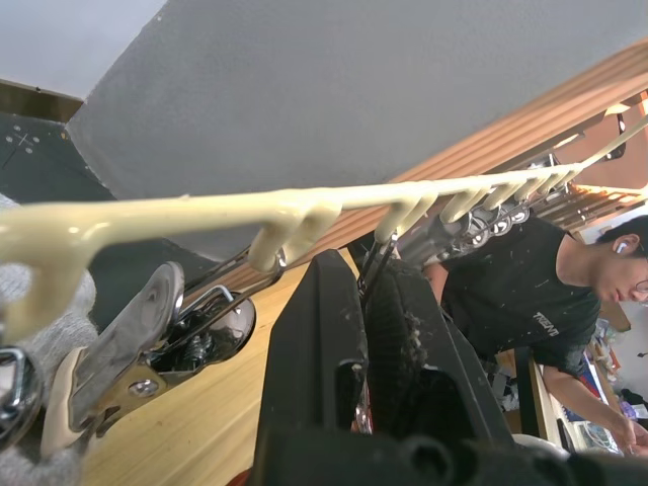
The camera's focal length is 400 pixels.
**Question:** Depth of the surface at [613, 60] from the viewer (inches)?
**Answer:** It's about 15.3 inches away.

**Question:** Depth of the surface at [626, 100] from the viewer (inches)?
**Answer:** It's about 15.7 inches away.

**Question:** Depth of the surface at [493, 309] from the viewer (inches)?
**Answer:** It's about 42.5 inches away.

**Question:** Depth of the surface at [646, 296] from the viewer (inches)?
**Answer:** It's about 36.6 inches away.

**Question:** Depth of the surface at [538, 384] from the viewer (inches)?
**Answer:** It's about 42.4 inches away.

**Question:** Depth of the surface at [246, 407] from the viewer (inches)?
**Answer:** It's about 14.8 inches away.

